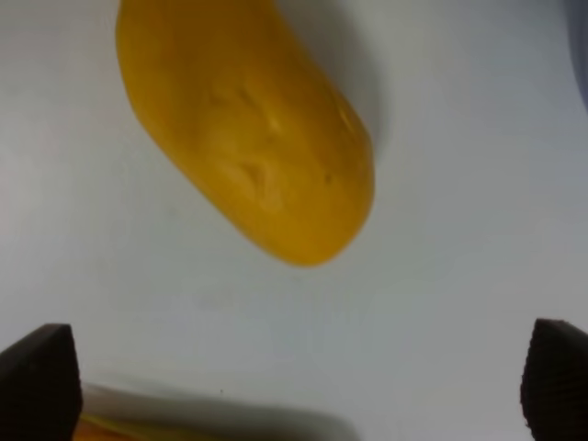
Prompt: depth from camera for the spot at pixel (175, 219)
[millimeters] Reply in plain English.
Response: Relative to the camera, the spot at pixel (175, 219) sits at a depth of 213 millimeters.

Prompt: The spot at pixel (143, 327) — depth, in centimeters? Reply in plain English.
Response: The spot at pixel (143, 327) appears at a camera distance of 23.3 centimeters.

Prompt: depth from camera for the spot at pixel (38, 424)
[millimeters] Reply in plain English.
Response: From the lens, the spot at pixel (38, 424) is about 101 millimeters away.

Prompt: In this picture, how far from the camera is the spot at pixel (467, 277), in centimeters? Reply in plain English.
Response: Seen from the camera, the spot at pixel (467, 277) lies at a depth of 25.9 centimeters.

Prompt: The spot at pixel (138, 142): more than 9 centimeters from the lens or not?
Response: Yes.

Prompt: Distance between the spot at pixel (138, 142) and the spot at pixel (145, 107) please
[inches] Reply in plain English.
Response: The distance separating the spot at pixel (138, 142) and the spot at pixel (145, 107) is roughly 1.5 inches.

